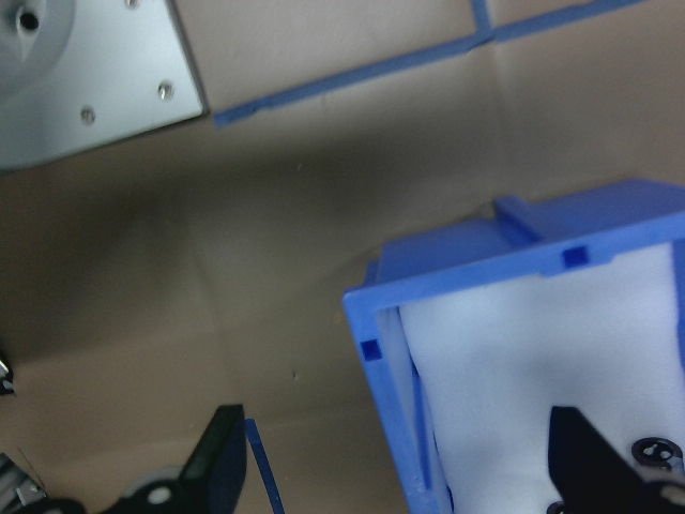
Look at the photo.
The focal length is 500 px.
Along the camera's viewing axis, the spot at pixel (648, 17) is 25 cm out.
The camera's distance to the spot at pixel (103, 79) comes out to 28 cm.
The spot at pixel (361, 265) has a depth from the camera of 30 cm.
